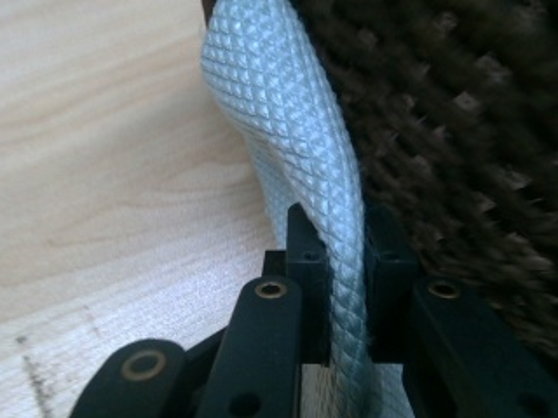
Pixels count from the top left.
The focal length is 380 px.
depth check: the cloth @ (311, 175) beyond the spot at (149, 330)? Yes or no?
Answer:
no
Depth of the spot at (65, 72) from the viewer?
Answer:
15.6 centimeters
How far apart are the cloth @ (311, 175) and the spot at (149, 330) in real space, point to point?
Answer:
7.9 centimeters
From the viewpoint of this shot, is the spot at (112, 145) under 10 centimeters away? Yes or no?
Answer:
no
